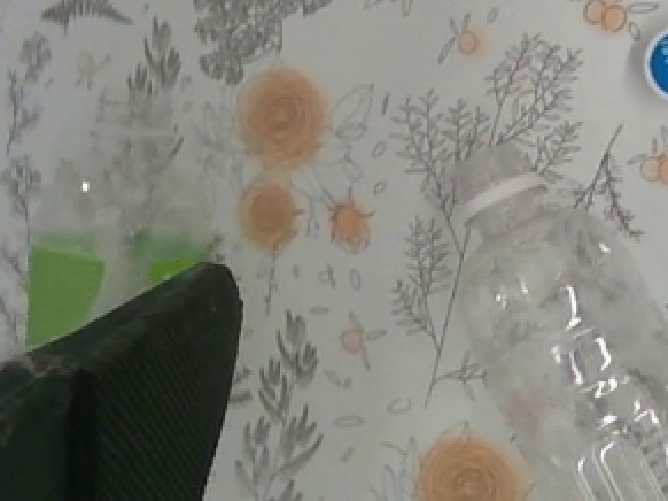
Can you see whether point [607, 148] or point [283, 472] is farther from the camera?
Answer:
point [283, 472]
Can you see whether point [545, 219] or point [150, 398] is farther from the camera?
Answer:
point [545, 219]
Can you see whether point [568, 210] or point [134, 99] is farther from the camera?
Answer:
point [134, 99]
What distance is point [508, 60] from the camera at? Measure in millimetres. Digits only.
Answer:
343
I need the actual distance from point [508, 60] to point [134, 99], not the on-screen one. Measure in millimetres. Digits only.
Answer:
175
